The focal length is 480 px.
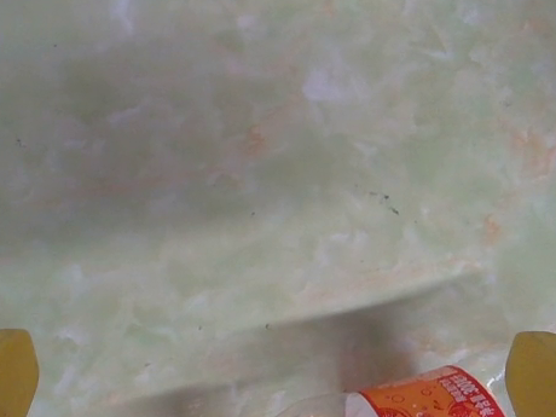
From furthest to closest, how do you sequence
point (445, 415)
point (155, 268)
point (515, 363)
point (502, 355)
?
point (502, 355)
point (155, 268)
point (445, 415)
point (515, 363)

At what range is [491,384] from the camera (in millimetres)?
222

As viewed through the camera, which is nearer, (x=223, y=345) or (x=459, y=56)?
(x=223, y=345)

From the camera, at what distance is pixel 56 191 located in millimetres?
195

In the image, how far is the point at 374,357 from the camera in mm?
213

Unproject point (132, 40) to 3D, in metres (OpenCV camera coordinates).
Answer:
(-0.066, -0.076, 0.208)

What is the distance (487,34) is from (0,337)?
25.6cm

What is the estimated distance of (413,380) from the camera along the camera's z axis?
18.4 cm

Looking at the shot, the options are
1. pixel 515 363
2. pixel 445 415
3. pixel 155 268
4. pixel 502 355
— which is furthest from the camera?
pixel 502 355

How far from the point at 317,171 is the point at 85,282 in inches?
4.35

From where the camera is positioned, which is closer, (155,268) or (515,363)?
(515,363)

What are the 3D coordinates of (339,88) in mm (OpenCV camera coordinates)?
(29, -58, 226)

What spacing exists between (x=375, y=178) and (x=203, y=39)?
0.338ft

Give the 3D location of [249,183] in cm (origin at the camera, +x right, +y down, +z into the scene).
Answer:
(-1.3, -1.1, 21.2)

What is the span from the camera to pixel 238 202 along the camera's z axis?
8.25 inches

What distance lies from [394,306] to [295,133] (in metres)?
0.090

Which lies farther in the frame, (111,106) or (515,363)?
(111,106)

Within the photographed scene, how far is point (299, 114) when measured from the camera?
8.67 inches

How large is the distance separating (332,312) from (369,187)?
5.9 cm

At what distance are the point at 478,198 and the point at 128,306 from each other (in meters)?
0.169

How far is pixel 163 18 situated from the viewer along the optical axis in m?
0.213

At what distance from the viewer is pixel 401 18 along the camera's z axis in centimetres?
23.8

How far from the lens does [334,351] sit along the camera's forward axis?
210 mm
